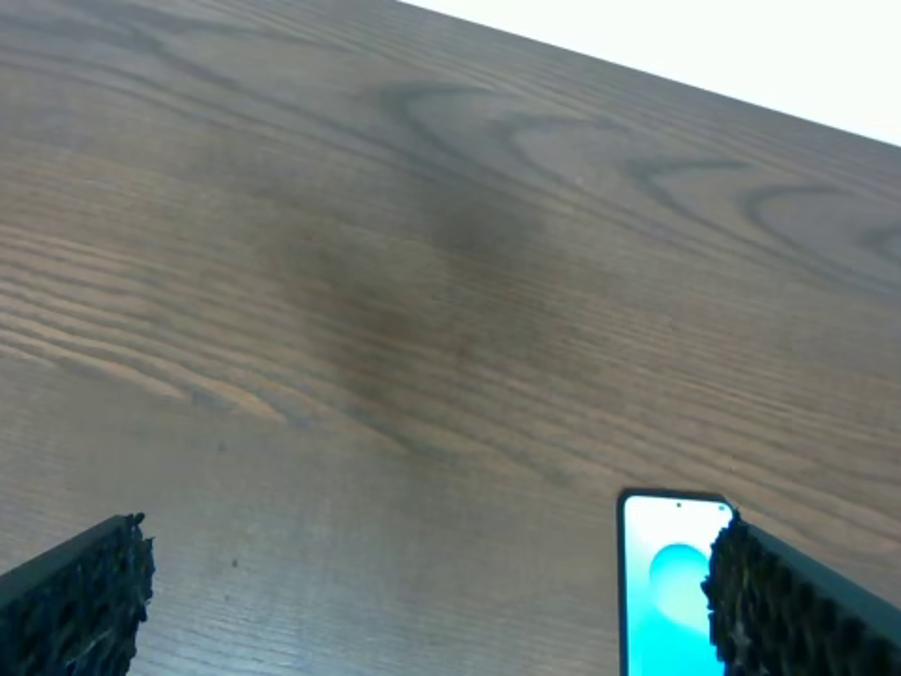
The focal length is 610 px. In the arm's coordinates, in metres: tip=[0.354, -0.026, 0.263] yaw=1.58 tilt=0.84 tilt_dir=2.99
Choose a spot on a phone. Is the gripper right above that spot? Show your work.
Phone: pixel (671, 583)
Spot straight below the gripper: (349, 567)
Gap right in the image ≈ 0.190 m
Gap up in the image ≈ -0.008 m
Image right, in the arm's axes = (cos(yaw), sin(yaw)) = (cos(1.58), sin(1.58)) = (-0.009, 1.000)
Image up, in the arm's axes = (-sin(yaw), cos(yaw)) = (-1.000, -0.009)
Move = gap right * image right + gap up * image up = 0.190 * (-0.009, 1.000) + (-0.008) * (-1.000, -0.009) = (0.006, 0.190) m
Target = tip + move = (0.354, -0.026) + (0.006, 0.190) = (0.360, 0.164) m
Distance to move = sqrt(0.006^2 + 0.190^2) = 0.190 m
Lined up (within 0.02 m)? 0.190 >= 0.02, so no
